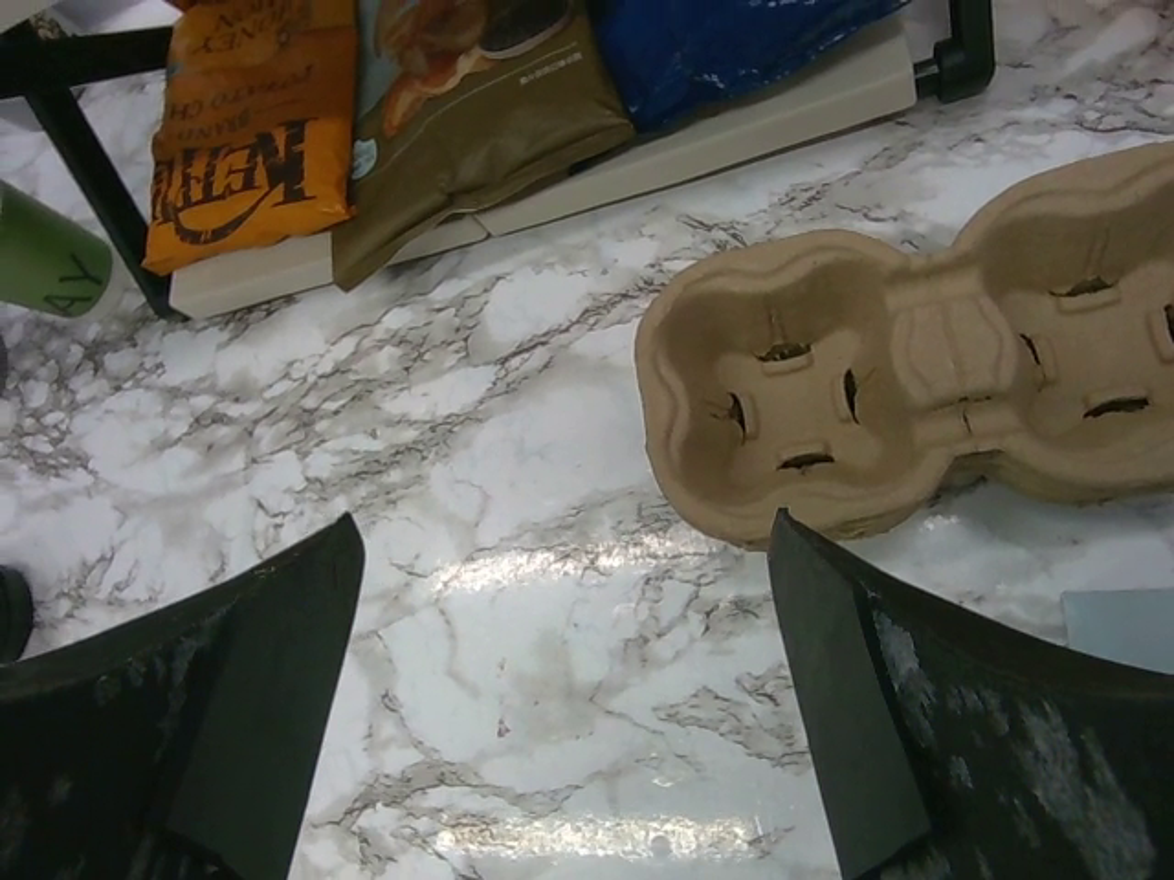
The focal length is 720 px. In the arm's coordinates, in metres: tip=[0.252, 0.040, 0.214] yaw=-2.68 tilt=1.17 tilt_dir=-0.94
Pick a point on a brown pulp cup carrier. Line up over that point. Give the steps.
Brown pulp cup carrier: pixel (830, 374)
Spot straight below the gripper: (744, 594)
Error right in the image ≈ 0.049 m
Error up in the image ≈ 0.081 m
Image right, in the arm's axes = (cos(yaw), sin(yaw)) = (cos(-2.68), sin(-2.68)) = (-0.895, -0.445)
Image up, in the arm's axes = (-sin(yaw), cos(yaw)) = (0.445, -0.895)
Move = error right * image right + error up * image up = 0.049 * (-0.895, -0.445) + 0.081 * (0.445, -0.895) = (-0.008, -0.094) m
New position = tip + move = (0.252, 0.040) + (-0.008, -0.094) = (0.244, -0.054) m
Length of the move = sqrt((-0.008)^2 + (-0.094)^2) = 0.094 m
Already lined up (within 0.02 m)? 0.094 >= 0.02, so no
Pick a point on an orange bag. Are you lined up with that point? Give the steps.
Orange bag: pixel (250, 147)
Spot straight below the gripper: (744, 594)
Error right in the image ≈ -0.261 m
Error up in the image ≈ 0.265 m
Image right, in the arm's axes = (cos(yaw), sin(yaw)) = (cos(-2.68), sin(-2.68)) = (-0.895, -0.445)
Image up, in the arm's axes = (-sin(yaw), cos(yaw)) = (0.445, -0.895)
Move = error right * image right + error up * image up = -0.261 * (-0.895, -0.445) + 0.265 * (0.445, -0.895) = (0.352, -0.121) m
New position = tip + move = (0.252, 0.040) + (0.352, -0.121) = (0.604, -0.081) m
Length of the move = sqrt(0.352^2 + (-0.121)^2) = 0.372 m
Lined up (within 0.02 m)? 0.372 >= 0.02, so no
